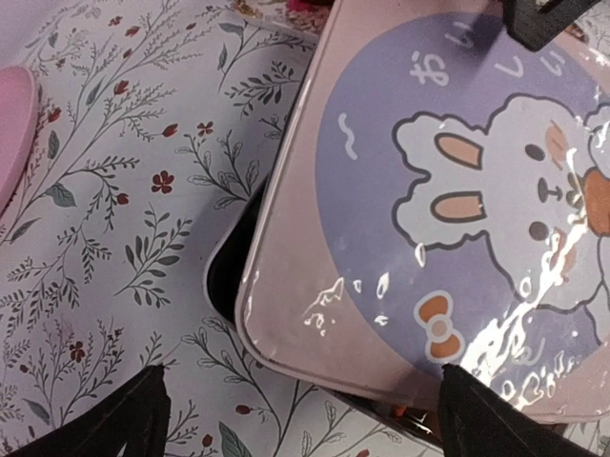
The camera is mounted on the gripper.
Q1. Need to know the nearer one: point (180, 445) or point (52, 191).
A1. Should be point (180, 445).

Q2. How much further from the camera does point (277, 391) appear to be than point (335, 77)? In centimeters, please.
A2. Depth difference is 4.7 centimeters.

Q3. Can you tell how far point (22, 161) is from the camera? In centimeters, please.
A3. I'd estimate 19.4 centimeters.

